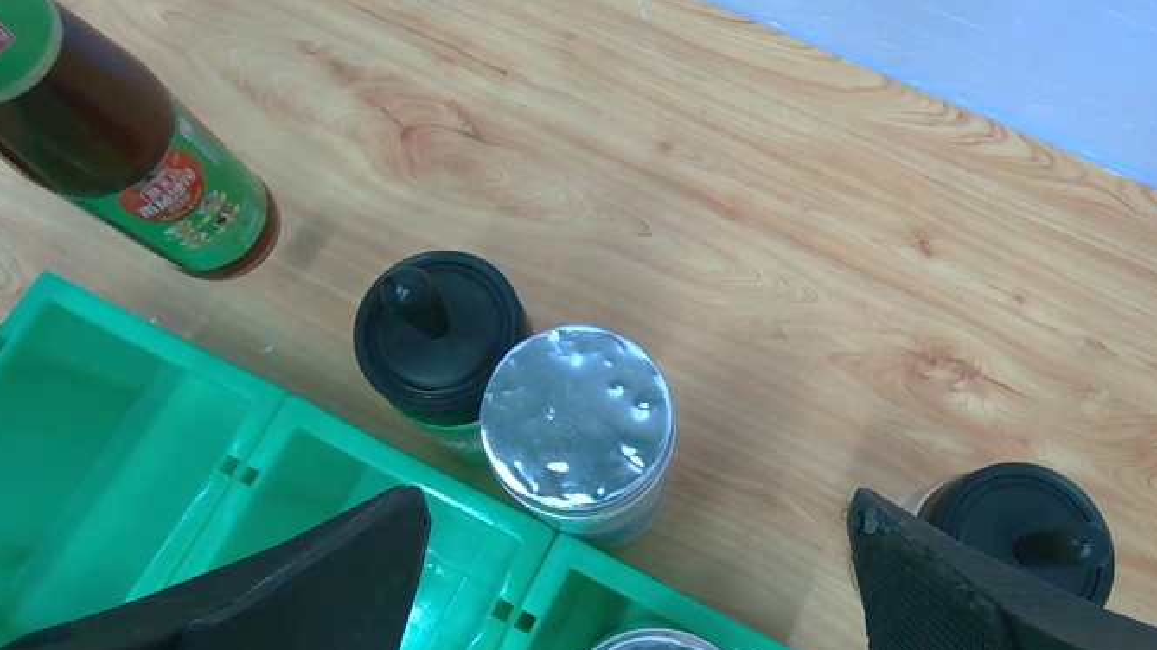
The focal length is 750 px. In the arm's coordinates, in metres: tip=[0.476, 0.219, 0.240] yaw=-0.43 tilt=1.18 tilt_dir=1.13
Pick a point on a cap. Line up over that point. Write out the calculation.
Cap: at (438, 317)
Where the gripper would land: (638, 570)
Gap right in the image ≈ -0.067 m
Gap up in the image ≈ 0.078 m
Image right, in the arm's axes = (cos(yaw), sin(yaw)) = (cos(-0.43), sin(-0.43)) = (0.909, -0.417)
Image up, in the arm's axes = (-sin(yaw), cos(yaw)) = (0.417, 0.909)
Move = gap right × image right + gap up × image up = -0.067 × (0.909, -0.417) + 0.078 × (0.417, 0.909) = (-0.028, 0.099) m
Target = tip + move = (0.476, 0.219) + (-0.028, 0.099) = (0.448, 0.318) m
Length of the move = √((-0.028)² + 0.099²) = 0.103 m
Lined up before moving (within 0.02 m)? 0.103 ≥ 0.02, so no
